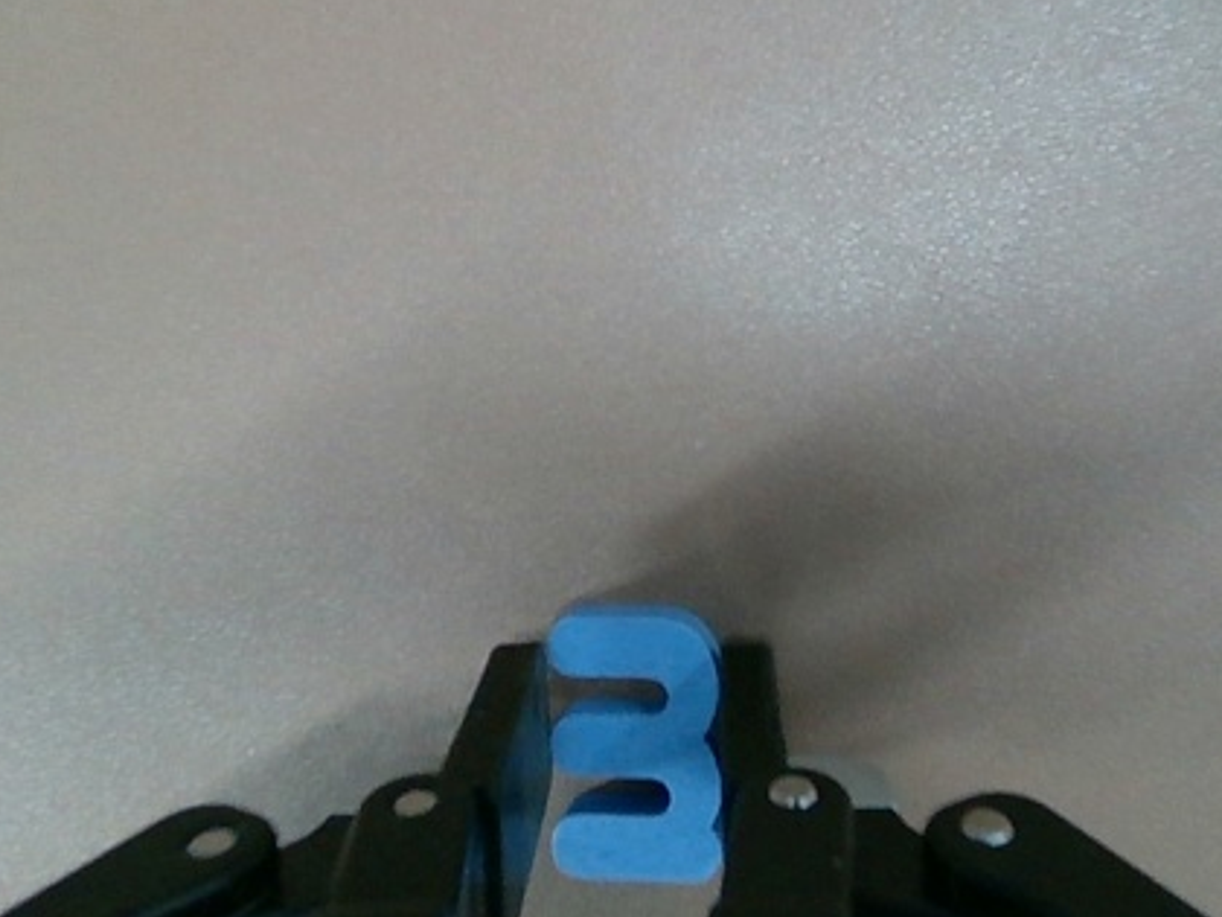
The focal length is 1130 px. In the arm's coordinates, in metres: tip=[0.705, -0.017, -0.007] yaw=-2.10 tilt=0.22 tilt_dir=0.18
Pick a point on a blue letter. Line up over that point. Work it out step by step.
Blue letter: at (632, 743)
Where the gripper would land: (630, 705)
Offset right in the image ~ 0.004 m
Offset up in the image ~ 0.001 m
Image right, in the arm's axes = (cos(yaw), sin(yaw)) = (cos(-2.10), sin(-2.10)) = (-0.505, -0.863)
Image up, in the arm's axes = (-sin(yaw), cos(yaw)) = (0.863, -0.505)
Move = offset right * image right + offset up * image up = 0.004 * (-0.505, -0.863) + 0.001 * (0.863, -0.505) = (-0.001, -0.004) m
Goal = tip + move = (0.705, -0.017) + (-0.001, -0.004) = (0.704, -0.021) m
Length of the move = sqrt((-0.001)**2 + (-0.004)**2) = 0.004 m
Lined up already (within 0.02 m)? 0.004 < 0.02, so yes
